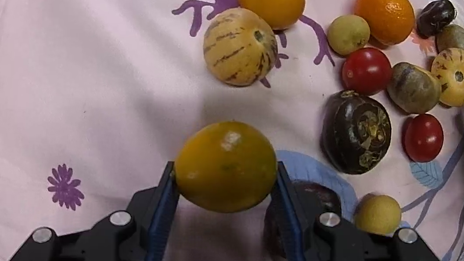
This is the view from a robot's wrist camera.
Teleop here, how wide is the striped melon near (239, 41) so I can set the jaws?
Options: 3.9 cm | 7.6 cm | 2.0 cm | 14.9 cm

3.9 cm

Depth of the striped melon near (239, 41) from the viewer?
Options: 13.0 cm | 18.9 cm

13.0 cm

